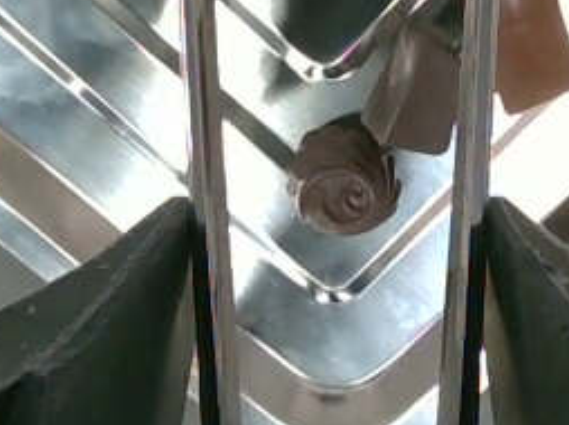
I need the width of the chocolate at pixel (343, 173). Answer in inches. Answer: 1.0
How far from the camera would you say the chocolate at pixel (343, 173) is, in inches? Answer: 8.6
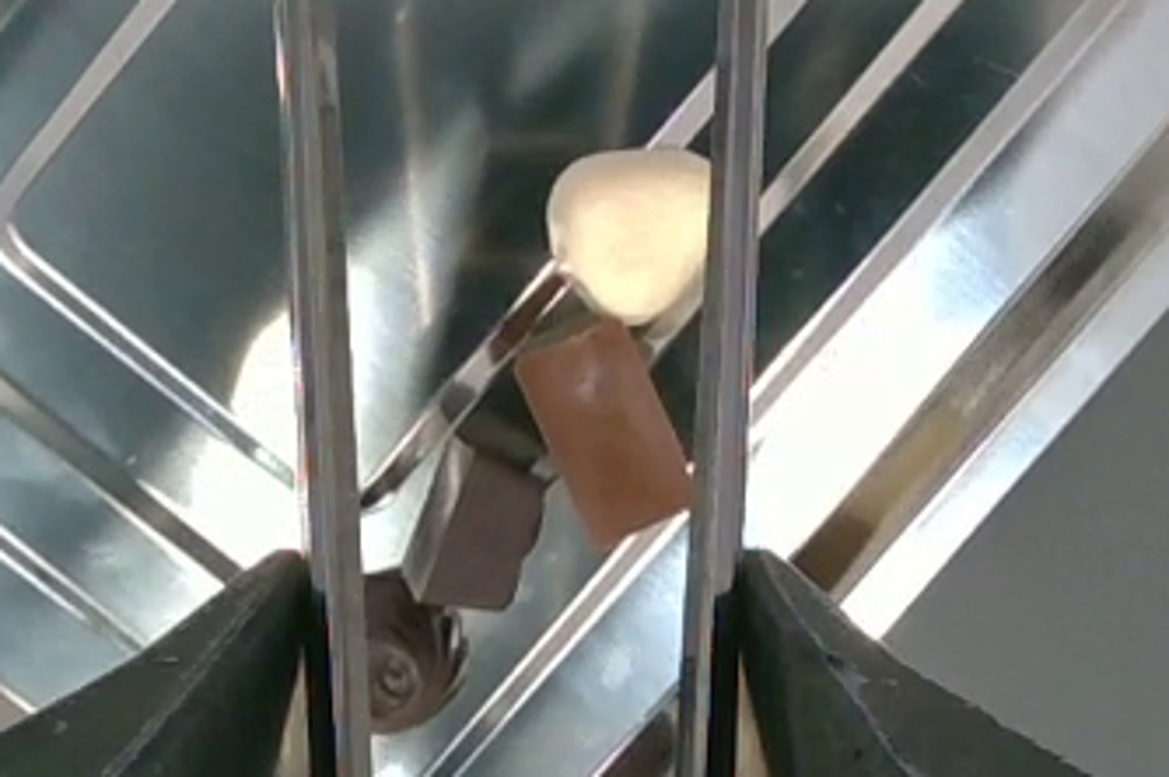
I need the width of the brown chocolate at pixel (607, 432). Answer in inches. Answer: 0.8
How far from the camera would you say the brown chocolate at pixel (607, 432) is, in inches? Answer: 9.3
